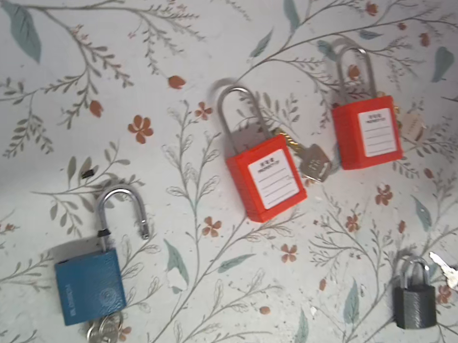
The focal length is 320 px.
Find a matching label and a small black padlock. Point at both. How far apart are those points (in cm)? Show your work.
Matching label: at (271, 172), depth ≈ 21.5 cm
Small black padlock: at (413, 297), depth ≈ 24.7 cm
Difference in the image plane ≈ 14.7 cm
Depth difference = 24.7 - 21.5 = 3.2 cm
Total distance = √(difference in the image plane² + depth difference²) = √(14.7² + 3.2²) = 15.0 cm
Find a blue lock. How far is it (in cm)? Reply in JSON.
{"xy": [90, 287], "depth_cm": 19.4}
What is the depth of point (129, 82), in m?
0.217
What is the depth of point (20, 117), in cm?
20.1
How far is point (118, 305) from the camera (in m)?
0.198
